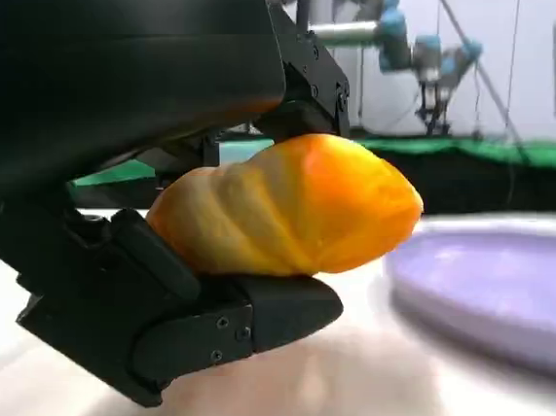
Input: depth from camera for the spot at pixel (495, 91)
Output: 1.90 metres.
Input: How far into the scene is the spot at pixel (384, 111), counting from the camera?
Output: 1.91 metres.
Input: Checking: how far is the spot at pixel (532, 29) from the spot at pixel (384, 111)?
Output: 0.82 metres.
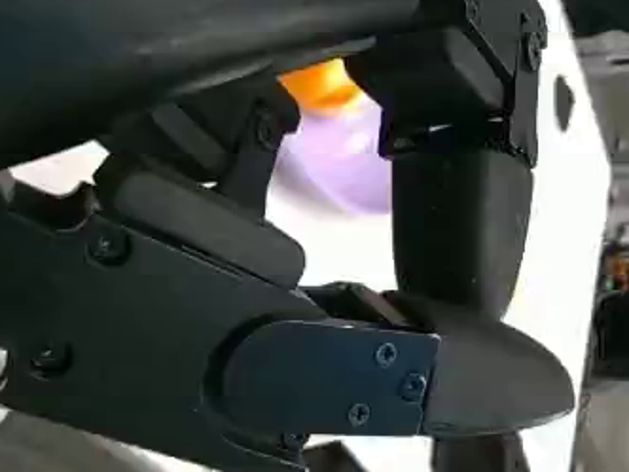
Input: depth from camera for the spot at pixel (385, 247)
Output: 0.41 metres.
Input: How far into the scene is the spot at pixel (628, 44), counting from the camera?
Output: 0.98 metres.
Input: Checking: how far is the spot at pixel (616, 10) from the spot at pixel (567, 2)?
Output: 0.07 metres.
